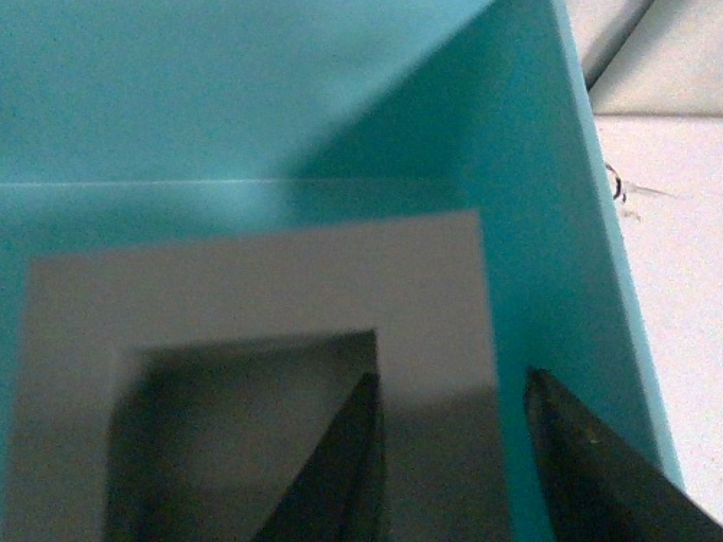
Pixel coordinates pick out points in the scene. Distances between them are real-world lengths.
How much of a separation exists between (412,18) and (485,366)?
0.120m

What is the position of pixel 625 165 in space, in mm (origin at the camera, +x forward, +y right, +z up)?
(257, 121, 49)

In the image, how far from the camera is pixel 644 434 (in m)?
0.103

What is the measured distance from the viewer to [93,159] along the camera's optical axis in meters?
0.226

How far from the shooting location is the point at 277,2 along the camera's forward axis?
163 mm

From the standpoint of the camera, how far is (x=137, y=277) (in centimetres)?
10.0

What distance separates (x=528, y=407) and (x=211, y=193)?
0.175 metres

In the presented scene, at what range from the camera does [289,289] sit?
97 mm

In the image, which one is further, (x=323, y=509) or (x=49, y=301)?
(x=49, y=301)

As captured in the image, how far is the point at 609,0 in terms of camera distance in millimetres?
202

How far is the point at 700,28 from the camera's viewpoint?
20.9 cm

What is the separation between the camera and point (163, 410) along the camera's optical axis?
0.107m

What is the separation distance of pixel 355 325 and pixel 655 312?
180mm

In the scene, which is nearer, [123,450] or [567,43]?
[123,450]

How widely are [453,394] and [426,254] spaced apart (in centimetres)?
2.3

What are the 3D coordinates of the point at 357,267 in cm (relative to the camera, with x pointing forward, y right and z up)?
(9.6, -0.1, 0.1)

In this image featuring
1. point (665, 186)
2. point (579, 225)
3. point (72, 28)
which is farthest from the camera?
point (665, 186)

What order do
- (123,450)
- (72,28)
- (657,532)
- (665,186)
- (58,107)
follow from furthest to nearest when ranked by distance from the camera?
(665,186) > (58,107) > (72,28) > (123,450) > (657,532)

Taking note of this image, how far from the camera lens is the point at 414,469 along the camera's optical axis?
8.9cm

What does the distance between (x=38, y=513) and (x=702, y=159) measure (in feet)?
0.927

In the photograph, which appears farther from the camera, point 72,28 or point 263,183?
point 263,183

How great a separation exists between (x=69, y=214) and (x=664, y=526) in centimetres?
23.5

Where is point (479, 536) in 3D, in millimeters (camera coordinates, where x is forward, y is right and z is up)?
(85, 17, -39)
